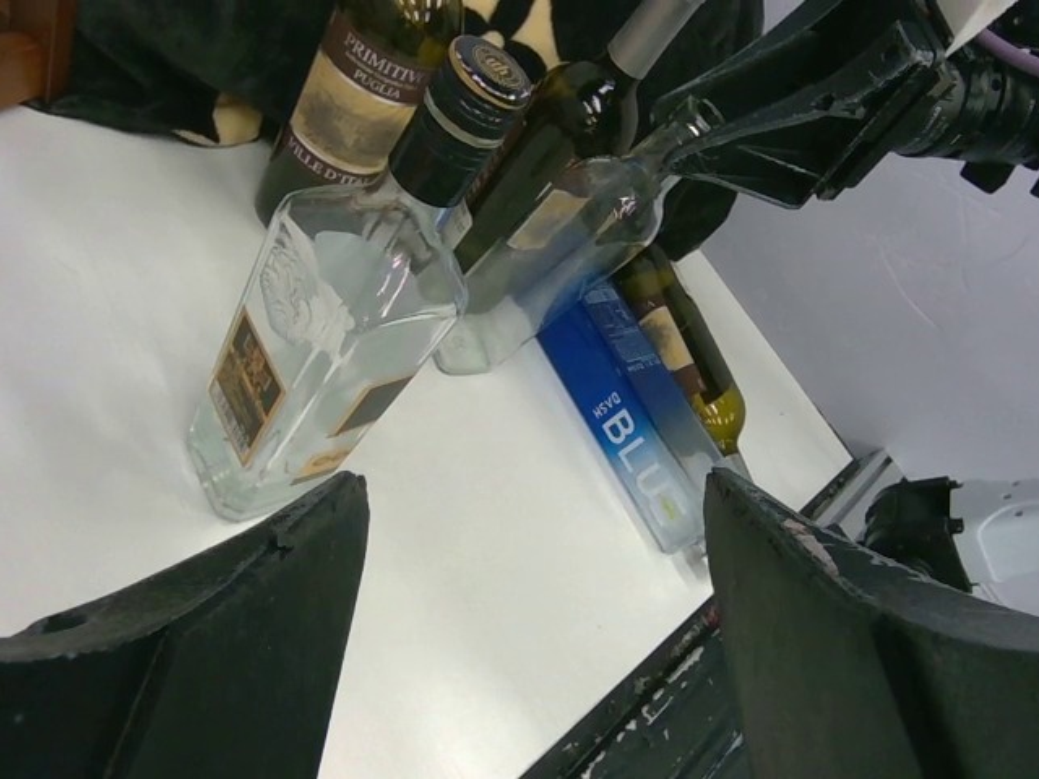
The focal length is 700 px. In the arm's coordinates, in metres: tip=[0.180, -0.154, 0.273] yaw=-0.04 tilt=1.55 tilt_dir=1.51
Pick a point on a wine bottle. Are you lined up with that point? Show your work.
Wine bottle: pixel (385, 39)
Going straight down, the gripper lands at: (238, 731)
Offset right in the picture ≈ -0.040 m, ignoring height (the point only appears right of the landing spot because of the viewpoint)
Offset up in the picture ≈ 0.314 m
Picture right, in the arm's axes = (cos(yaw), sin(yaw)) = (cos(-0.04), sin(-0.04)) = (0.999, -0.040)
Picture up, in the arm's axes = (-sin(yaw), cos(yaw)) = (0.040, 0.999)
Move = offset right * picture right + offset up * picture up = -0.040 * (0.999, -0.040) + 0.314 * (0.040, 0.999) = (-0.027, 0.315) m
Target = tip + move = (0.180, -0.154) + (-0.027, 0.315) = (0.153, 0.161) m
Distance to move = sqrt((-0.027)^2 + 0.315^2) = 0.316 m
Lined up (within 0.02 m)? 0.316 >= 0.02, so no
